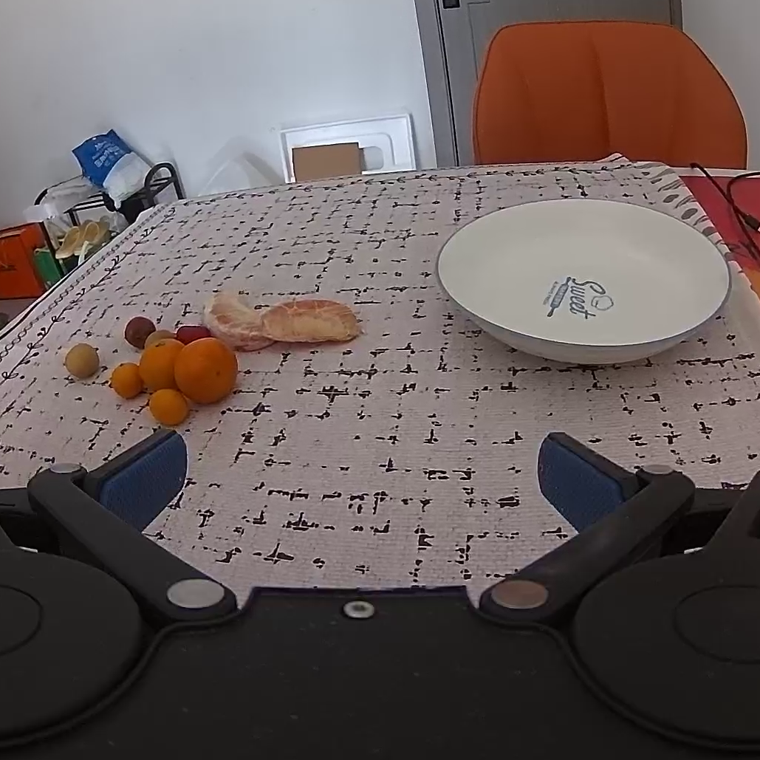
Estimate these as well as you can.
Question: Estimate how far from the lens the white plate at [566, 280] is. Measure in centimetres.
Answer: 39.7 cm.

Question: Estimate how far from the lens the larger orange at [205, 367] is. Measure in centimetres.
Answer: 34.1 cm.

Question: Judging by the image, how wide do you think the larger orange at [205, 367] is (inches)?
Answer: 1.6 in.

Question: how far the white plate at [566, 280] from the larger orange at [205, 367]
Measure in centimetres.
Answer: 26.7 cm.

